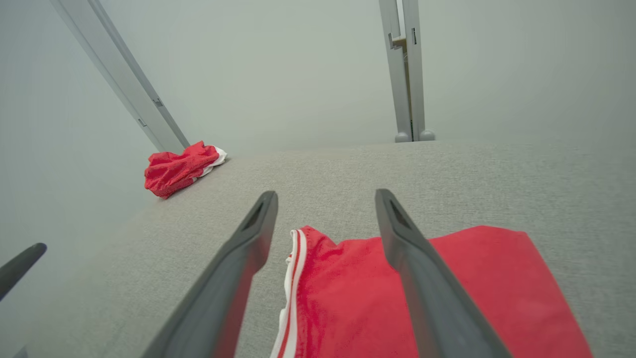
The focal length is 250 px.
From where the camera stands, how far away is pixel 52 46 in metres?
0.76

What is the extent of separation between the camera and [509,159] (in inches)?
12.29

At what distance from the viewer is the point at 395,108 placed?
2.242ft

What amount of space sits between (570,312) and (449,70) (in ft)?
1.85

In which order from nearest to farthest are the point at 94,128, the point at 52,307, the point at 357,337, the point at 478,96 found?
the point at 357,337, the point at 52,307, the point at 478,96, the point at 94,128

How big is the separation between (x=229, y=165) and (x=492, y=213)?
51.0cm

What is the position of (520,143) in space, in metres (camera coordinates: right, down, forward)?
(0.286, -0.048, 0.337)

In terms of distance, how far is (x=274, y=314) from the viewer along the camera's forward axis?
23.8 cm

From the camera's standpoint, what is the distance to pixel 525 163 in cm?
29.8

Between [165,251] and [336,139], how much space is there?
586 mm

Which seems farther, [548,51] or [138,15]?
[138,15]

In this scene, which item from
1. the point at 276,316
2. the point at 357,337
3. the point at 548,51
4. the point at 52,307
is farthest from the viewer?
the point at 548,51

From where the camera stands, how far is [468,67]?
553 millimetres

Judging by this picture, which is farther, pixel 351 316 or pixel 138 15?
pixel 138 15

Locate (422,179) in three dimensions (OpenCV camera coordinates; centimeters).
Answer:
(13.9, 0.2, 32.4)

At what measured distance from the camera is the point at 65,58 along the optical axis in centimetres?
81.8

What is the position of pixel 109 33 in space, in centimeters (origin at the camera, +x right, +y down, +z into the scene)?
(-78.9, -55.2, 89.5)

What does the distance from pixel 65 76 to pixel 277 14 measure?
2.653 feet

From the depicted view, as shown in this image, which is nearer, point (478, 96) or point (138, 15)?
point (478, 96)

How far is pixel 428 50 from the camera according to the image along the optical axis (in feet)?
1.86

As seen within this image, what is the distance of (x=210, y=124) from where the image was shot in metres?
1.02

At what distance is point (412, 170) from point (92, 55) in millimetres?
1247

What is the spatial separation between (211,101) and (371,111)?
617 mm
